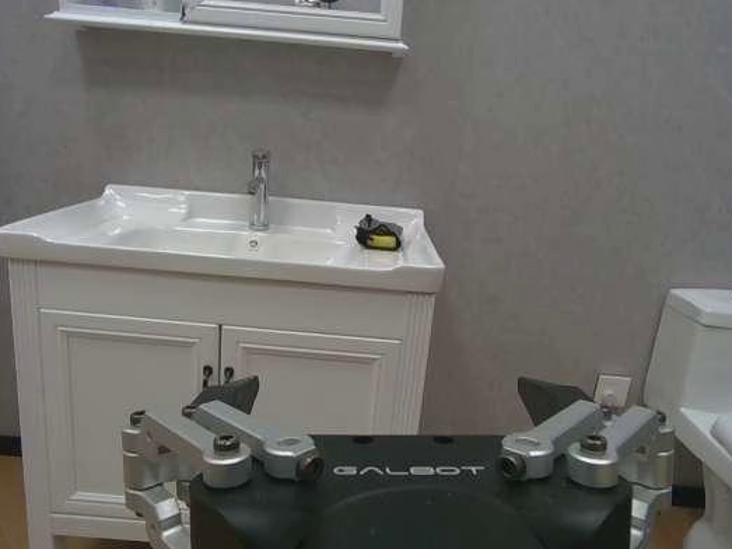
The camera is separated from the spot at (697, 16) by 1117 mm.
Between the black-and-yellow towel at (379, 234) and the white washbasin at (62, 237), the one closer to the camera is the white washbasin.
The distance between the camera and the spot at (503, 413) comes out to 1355 mm.
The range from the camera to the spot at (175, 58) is 1166 mm.
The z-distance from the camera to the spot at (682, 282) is 1259 mm.
